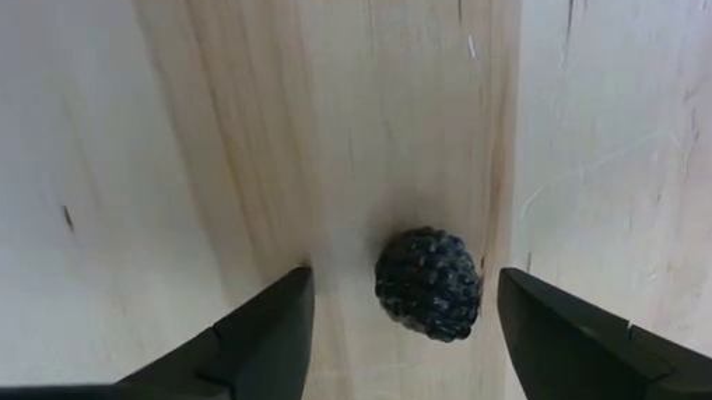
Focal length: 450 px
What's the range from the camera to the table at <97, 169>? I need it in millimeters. Approximately 94 millimeters.
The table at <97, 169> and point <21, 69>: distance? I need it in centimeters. I'd say 2 centimeters.
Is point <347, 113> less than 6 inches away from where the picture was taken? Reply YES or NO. YES
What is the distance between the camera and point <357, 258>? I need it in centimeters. It's about 11 centimeters away.
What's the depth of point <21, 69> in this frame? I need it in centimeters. Roughly 9 centimeters.
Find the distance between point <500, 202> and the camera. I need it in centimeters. About 11 centimeters from the camera.
